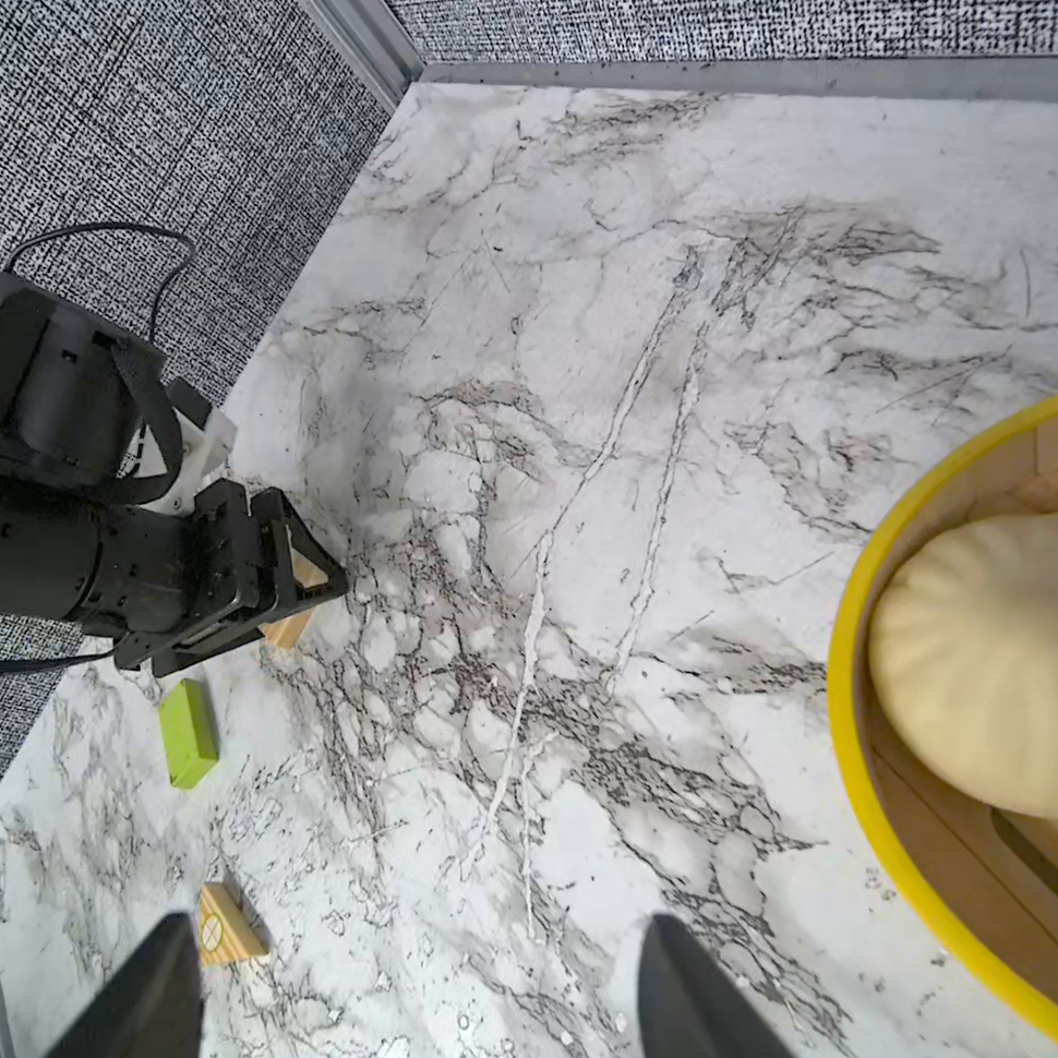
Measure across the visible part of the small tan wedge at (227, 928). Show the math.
Physical span: about 4.2 cm
Opposite edges: (214, 884), (237, 962)
Apparent span = sqrt((237 - 214)^2 + (962 - 884)^2) = 81 px
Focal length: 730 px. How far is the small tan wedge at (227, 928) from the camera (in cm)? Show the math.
Distance = focal length * physical span / apparent span = 730 * 4.2 / 81 = 37.9 cm
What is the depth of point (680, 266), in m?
0.370
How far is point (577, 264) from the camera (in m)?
0.415
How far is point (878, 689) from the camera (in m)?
0.212
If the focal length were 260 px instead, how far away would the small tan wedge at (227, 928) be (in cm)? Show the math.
Distance = focal length * physical span / apparent span = 260 * 4.2 / 81 = 13.5 cm
